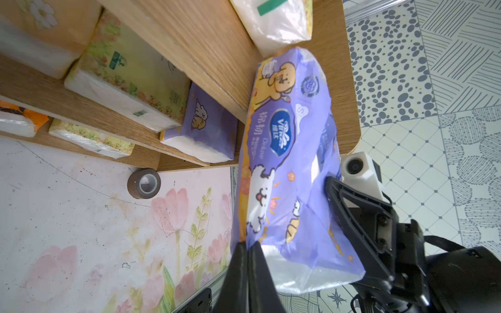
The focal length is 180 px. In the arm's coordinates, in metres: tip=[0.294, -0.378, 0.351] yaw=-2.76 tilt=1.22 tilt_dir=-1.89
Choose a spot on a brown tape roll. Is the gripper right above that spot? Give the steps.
Brown tape roll: pixel (143, 183)
Spot straight below the gripper: (45, 231)
Error right in the image ≈ 0.112 m
Error up in the image ≈ 0.079 m
Image right, in the arm's axes = (cos(yaw), sin(yaw)) = (cos(-2.76), sin(-2.76)) = (-0.928, -0.372)
Image up, in the arm's axes = (-sin(yaw), cos(yaw)) = (0.372, -0.928)
Move = error right × image right + error up × image up = 0.112 × (-0.928, -0.372) + 0.079 × (0.372, -0.928) = (-0.075, -0.115) m
New position = tip + move = (0.294, -0.378) + (-0.075, -0.115) = (0.219, -0.493) m
Distance to move = √((-0.075)² + (-0.115)²) = 0.137 m
Lined up (within 0.02 m)? 0.137 ≥ 0.02, so no
